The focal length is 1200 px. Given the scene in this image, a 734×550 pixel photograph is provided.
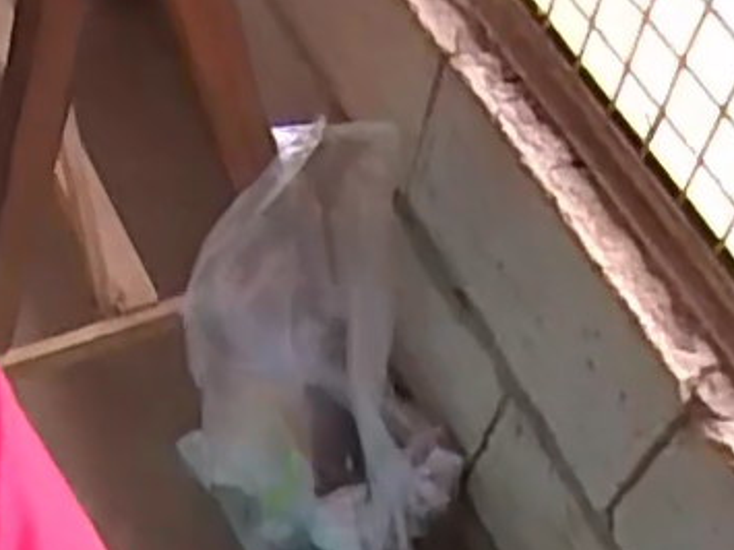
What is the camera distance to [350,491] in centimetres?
127.5

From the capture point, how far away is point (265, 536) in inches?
53.10

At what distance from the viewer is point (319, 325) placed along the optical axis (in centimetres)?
143.0

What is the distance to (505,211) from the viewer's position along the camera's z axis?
1160 mm

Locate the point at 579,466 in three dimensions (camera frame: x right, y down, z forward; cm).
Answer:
(19.4, 17.7, 111.9)

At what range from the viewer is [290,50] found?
1477mm

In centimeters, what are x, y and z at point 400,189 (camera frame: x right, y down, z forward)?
(3.2, -8.8, 129.9)

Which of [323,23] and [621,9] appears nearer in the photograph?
[621,9]

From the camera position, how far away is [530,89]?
1118mm

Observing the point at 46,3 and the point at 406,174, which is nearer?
the point at 46,3

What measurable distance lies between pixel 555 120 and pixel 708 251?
0.185m

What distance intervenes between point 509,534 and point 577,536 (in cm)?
10.8

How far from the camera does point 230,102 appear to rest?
109.1cm

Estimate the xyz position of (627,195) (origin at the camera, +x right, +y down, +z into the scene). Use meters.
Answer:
(0.212, -0.062, 1.039)

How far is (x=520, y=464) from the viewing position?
121.4 centimetres

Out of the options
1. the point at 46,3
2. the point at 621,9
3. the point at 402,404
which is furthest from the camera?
the point at 402,404

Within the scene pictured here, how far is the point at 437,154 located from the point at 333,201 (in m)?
0.169

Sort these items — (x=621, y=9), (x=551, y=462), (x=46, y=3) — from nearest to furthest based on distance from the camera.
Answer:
(x=46, y=3) → (x=621, y=9) → (x=551, y=462)

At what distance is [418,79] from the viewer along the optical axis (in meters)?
1.232

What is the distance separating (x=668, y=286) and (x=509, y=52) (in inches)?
10.58

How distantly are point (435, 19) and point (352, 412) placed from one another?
423 millimetres

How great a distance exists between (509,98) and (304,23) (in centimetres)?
38.5

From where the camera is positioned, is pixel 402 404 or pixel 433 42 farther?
pixel 402 404
